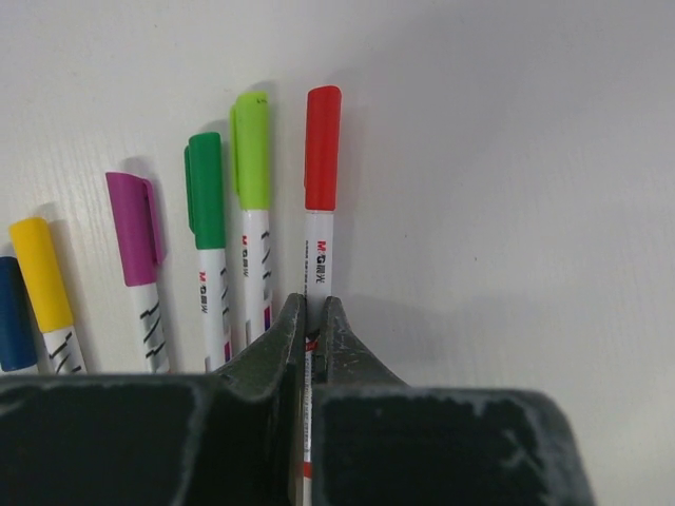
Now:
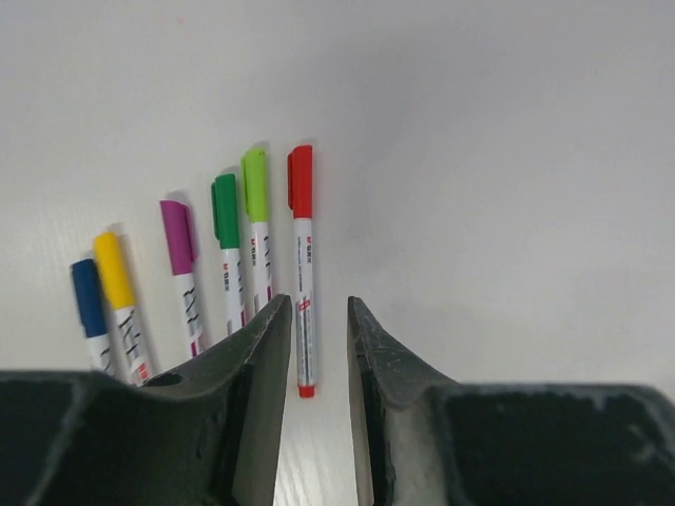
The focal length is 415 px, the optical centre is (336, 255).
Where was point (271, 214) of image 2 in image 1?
[274, 197]
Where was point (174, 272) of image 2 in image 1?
[127, 282]
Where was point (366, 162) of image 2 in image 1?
[426, 119]
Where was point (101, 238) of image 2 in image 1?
[23, 227]
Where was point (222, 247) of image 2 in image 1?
[198, 246]
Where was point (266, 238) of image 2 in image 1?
[265, 235]
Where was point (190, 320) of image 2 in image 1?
[150, 354]
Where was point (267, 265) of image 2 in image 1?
[265, 276]
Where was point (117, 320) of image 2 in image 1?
[47, 348]
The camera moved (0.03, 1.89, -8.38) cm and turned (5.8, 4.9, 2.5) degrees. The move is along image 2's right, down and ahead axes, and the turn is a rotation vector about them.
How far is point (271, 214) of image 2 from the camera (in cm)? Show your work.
Match in image 1: (274, 197)
Lens distortion: small
Corrected for the turn = (274, 197) rotated by (-5.8, -4.9, -2.5) degrees = (236, 242)
Shift in x = 236 - 271 = -35 px
Pixels from centre = 236 - 336 = -100 px
Depth = (focal length * move right - pixels from centre * move ahead) / shift = (415 * 0.03 - (-100) * (-8.38)) / (-35) = (12.45 - 838) / (-35) = -825.55 / (-35) = 23.6 cm
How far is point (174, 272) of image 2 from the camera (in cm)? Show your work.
Match in image 1: (127, 282)
Lens distortion: small
Corrected for the turn = (127, 282) rotated by (-5.8, -4.9, -2.5) degrees = (80, 338)
Shift in x = 80 - 174 = -94 px
Pixels from centre = 80 - 336 = -256 px
Depth = (focal length * move right - pixels from centre * move ahead) / shift = (415 * 0.03 - (-256) * (-8.38)) / (-94) = (12.45 - 2145.28) / (-94) = -2132.83 / (-94) = 22.7 cm
